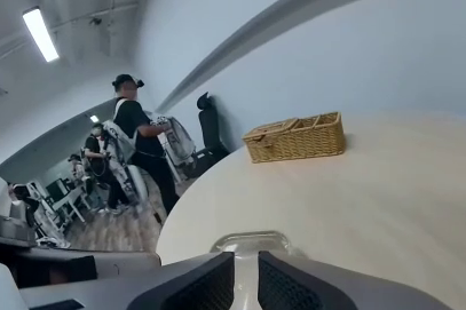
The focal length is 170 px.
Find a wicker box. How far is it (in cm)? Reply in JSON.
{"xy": [310, 137], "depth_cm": 44.9}
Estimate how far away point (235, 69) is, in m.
1.472
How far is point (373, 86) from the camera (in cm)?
84.3
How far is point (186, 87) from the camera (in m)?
2.179
